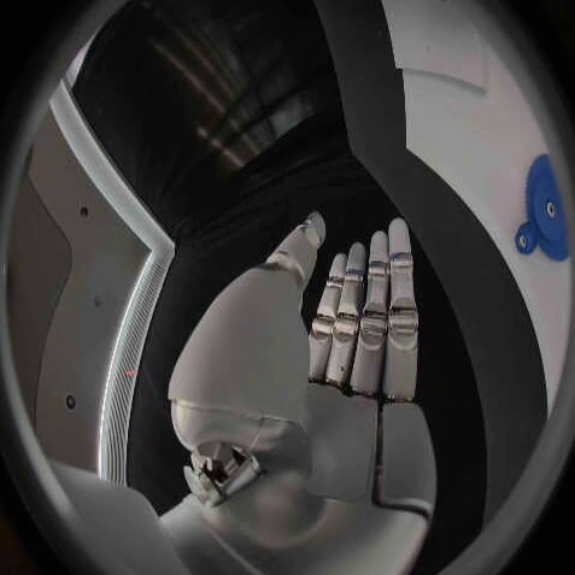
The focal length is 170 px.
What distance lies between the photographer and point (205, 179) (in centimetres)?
108.7

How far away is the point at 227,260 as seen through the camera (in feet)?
2.993

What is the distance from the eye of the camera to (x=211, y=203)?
1.229 m

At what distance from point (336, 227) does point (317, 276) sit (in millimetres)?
221

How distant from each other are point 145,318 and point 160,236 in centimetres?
58.2

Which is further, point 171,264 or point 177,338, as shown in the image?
point 171,264

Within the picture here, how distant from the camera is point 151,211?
109.0 cm

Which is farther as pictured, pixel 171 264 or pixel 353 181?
pixel 171 264

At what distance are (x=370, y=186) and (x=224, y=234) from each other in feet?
3.007

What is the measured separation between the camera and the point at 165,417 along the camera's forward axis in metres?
0.636

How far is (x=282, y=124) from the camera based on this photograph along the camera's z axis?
0.929 meters

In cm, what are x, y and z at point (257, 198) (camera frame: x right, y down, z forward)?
(-20.9, -49.3, 107.1)

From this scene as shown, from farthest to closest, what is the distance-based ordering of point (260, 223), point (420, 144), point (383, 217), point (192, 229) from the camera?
point (192, 229) > point (260, 223) > point (383, 217) > point (420, 144)

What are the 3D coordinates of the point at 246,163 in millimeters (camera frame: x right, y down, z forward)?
(-307, -738, 1078)

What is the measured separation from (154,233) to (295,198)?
121.6 centimetres

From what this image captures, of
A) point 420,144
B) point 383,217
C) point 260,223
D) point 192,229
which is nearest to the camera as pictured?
point 420,144

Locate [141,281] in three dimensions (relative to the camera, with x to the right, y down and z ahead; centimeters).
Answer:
(-116.8, -4.1, 102.1)

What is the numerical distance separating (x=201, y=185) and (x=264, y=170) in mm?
505

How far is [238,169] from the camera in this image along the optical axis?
109.5 centimetres

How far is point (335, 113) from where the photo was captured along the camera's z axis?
0.888 m

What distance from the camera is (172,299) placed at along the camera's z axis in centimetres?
101.3

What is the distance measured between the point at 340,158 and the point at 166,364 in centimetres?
147.8

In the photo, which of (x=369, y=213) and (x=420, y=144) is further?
(x=369, y=213)
